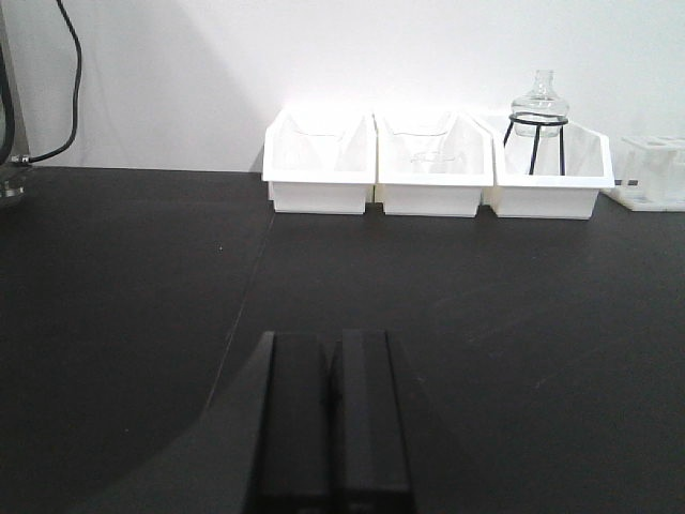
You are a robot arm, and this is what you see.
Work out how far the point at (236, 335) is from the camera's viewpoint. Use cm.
45.2 cm.

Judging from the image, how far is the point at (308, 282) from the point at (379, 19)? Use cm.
47.7 cm.

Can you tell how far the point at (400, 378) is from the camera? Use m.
0.097 m.

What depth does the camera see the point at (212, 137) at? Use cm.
89.8 cm.

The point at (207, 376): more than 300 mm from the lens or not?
Yes.

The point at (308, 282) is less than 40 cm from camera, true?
No.

